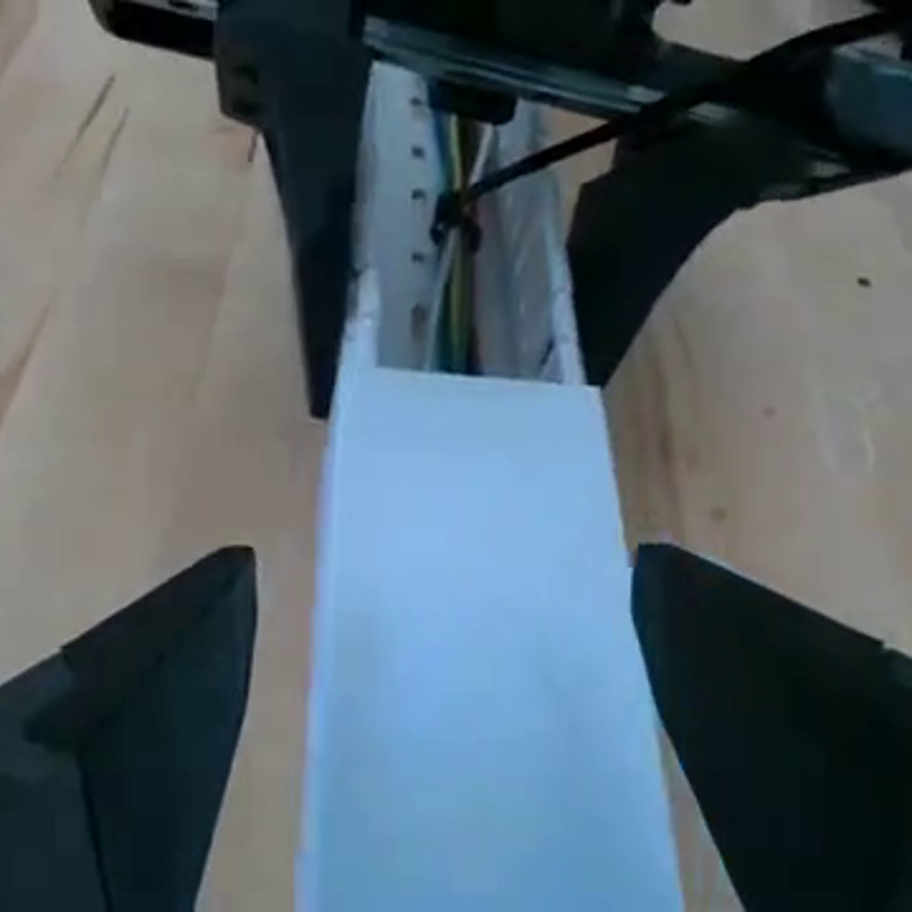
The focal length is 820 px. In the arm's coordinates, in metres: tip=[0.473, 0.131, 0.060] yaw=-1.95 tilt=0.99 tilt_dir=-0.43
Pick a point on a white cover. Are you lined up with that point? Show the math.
White cover: at (467, 662)
Spot straight below the gripper: (433, 646)
Gap right in the image ≈ 0.005 m
Gap up in the image ≈ -0.002 m
Image right, in the arm's axes = (cos(yaw), sin(yaw)) = (cos(-1.95), sin(-1.95)) = (-0.370, -0.929)
Image up, in the arm's axes = (-sin(yaw), cos(yaw)) = (0.929, -0.370)
Move = gap right · image right + gap up · image up = 0.005 · (-0.370, -0.929) + (-0.002) · (0.929, -0.370) = (-0.004, -0.004) m
Goal = tip + move = (0.473, 0.131) + (-0.004, -0.004) = (0.469, 0.127) m
Length of the move = √((-0.004)² + (-0.004)²) = 0.006 m
Lined up (within 0.02 m)? 0.006 < 0.02, so yes
